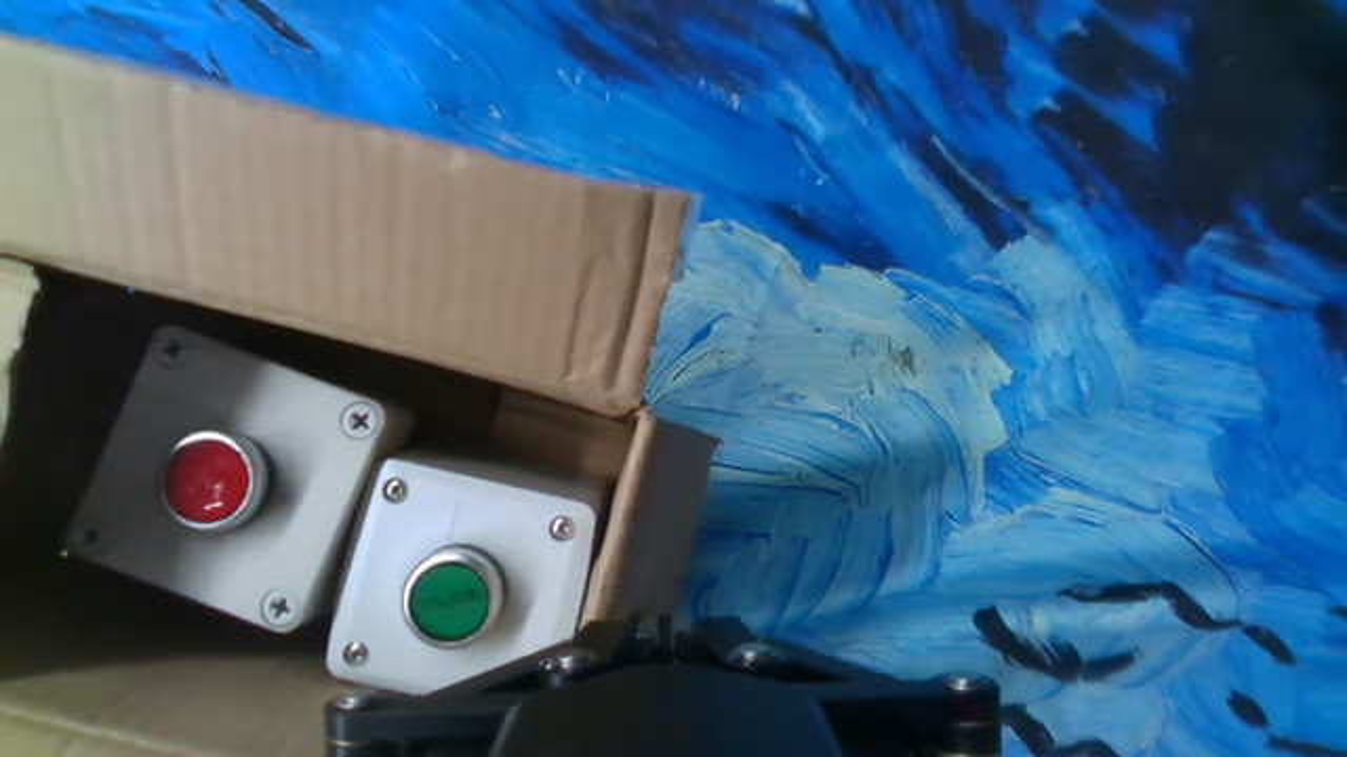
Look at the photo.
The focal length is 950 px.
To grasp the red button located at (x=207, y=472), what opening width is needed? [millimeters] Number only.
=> 25
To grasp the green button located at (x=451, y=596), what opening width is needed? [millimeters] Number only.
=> 23
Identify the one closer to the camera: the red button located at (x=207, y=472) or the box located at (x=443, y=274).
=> box
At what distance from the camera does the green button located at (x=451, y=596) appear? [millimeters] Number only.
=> 285
